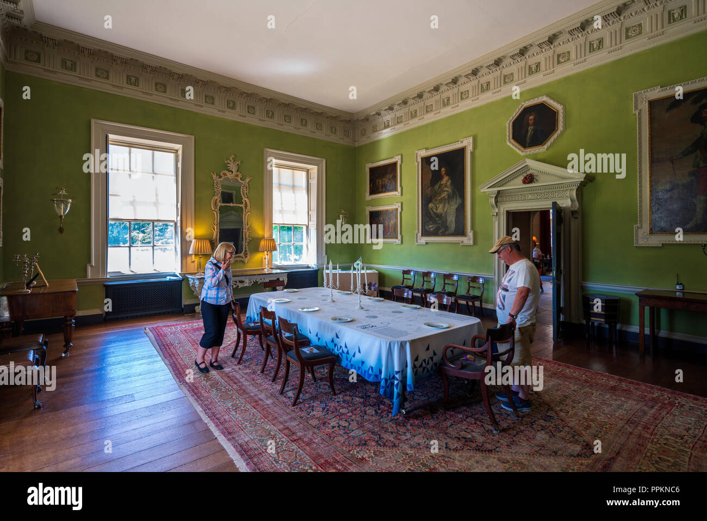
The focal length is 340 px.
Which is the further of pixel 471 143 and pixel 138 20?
pixel 471 143

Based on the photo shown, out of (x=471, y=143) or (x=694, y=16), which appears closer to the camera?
(x=694, y=16)

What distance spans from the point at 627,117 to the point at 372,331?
587 centimetres

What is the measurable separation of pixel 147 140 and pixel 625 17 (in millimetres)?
9402

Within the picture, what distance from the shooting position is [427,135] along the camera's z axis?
29.9ft

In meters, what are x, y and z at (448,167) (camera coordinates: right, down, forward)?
(2.38, -2.30, 8.58)

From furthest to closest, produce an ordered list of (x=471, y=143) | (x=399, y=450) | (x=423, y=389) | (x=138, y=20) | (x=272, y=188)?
(x=272, y=188)
(x=471, y=143)
(x=138, y=20)
(x=423, y=389)
(x=399, y=450)

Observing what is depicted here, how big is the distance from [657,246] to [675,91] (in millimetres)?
2365

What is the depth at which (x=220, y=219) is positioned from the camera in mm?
8633

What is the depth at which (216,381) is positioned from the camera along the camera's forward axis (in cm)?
416

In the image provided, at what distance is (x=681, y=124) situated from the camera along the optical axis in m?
5.22

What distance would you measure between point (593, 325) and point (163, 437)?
6.62 metres

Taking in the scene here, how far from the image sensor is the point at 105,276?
7242 mm

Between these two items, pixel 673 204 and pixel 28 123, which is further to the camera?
pixel 28 123

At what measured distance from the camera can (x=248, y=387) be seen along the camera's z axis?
3.98 m

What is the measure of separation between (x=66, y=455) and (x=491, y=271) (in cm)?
747

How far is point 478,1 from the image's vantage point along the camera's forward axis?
18.6 ft

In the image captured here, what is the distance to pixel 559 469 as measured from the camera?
252cm

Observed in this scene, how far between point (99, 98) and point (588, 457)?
9629 millimetres

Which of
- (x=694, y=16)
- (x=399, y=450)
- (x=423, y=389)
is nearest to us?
(x=399, y=450)

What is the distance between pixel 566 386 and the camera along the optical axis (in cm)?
399

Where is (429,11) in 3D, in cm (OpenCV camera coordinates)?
(132, -429, 595)

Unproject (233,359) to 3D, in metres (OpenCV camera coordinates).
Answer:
(-1.73, 1.42, 4.96)
